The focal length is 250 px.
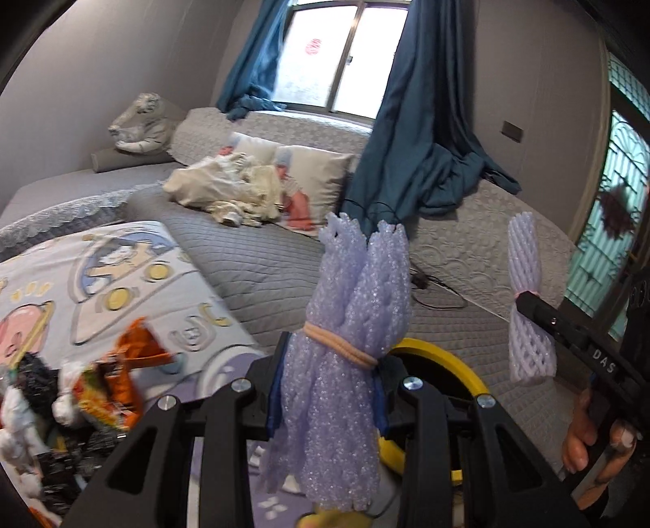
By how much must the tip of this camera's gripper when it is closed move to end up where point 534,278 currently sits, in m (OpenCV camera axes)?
(0.174, -0.033, 0.022)

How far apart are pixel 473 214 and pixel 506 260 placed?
22.7 centimetres

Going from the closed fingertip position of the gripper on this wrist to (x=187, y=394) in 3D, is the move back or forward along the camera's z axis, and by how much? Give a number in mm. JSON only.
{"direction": "forward", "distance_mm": 74}

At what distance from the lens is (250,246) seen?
75.9 cm

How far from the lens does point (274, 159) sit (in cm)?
105.5

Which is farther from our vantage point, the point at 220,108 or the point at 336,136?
the point at 220,108

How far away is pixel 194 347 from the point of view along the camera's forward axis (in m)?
0.257

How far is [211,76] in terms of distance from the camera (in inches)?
64.43

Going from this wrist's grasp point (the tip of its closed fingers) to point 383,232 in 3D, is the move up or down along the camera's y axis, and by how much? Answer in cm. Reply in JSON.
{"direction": "up", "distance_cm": 5.4}

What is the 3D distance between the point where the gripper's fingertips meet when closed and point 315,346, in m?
0.044

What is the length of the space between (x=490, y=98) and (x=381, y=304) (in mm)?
1470

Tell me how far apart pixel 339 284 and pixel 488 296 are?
990 millimetres

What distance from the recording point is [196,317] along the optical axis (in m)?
0.299

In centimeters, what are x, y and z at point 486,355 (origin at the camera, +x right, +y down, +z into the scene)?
(47.2, 23.2, 59.7)

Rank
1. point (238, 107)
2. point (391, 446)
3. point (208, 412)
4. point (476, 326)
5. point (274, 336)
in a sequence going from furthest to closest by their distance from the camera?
point (238, 107)
point (476, 326)
point (274, 336)
point (391, 446)
point (208, 412)

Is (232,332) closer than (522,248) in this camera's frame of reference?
No

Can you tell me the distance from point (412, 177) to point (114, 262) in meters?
0.972

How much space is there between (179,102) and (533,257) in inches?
101.32

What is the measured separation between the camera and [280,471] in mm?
77

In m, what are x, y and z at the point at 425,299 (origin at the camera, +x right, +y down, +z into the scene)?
(0.335, 0.080, 0.791)

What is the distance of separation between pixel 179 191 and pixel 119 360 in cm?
91.7

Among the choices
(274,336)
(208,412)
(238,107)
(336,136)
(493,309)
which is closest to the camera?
(208,412)

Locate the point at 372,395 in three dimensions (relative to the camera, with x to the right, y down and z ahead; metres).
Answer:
(0.017, 0.043, 0.081)

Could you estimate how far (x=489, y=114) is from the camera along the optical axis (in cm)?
87.2

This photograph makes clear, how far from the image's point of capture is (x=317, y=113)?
4.937 feet

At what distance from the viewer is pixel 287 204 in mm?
971
